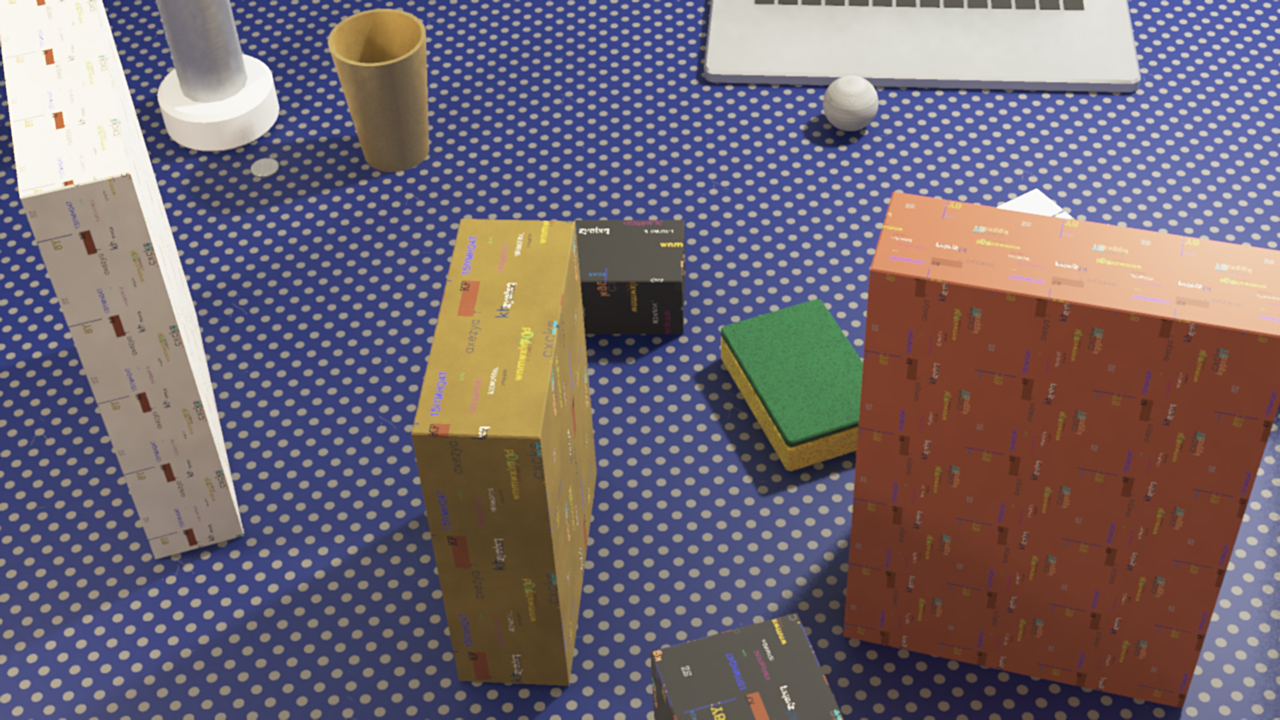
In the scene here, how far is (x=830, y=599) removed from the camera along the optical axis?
1.032 metres

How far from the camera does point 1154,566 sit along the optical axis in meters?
0.897

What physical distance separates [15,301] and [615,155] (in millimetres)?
442

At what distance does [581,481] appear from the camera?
40.40 inches

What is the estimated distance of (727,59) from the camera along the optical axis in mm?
1388

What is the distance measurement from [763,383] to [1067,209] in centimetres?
29.8

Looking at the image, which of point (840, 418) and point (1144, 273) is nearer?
point (1144, 273)

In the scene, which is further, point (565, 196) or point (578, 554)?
point (565, 196)

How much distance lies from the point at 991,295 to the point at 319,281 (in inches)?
23.05

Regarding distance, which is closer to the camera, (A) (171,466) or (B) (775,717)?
(B) (775,717)

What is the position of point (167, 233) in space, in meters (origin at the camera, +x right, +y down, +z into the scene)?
(-0.296, -0.079, 1.110)

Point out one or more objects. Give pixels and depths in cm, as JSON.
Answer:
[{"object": "ball", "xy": [850, 103], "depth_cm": 130.8}]

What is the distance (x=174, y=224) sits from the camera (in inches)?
50.87

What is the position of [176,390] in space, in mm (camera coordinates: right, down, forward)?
(-258, 17, 986)

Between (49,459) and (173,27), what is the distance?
34.5 centimetres

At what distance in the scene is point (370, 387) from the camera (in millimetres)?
1168

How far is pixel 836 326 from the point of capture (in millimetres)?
1150

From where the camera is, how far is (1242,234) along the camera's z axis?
124.0cm
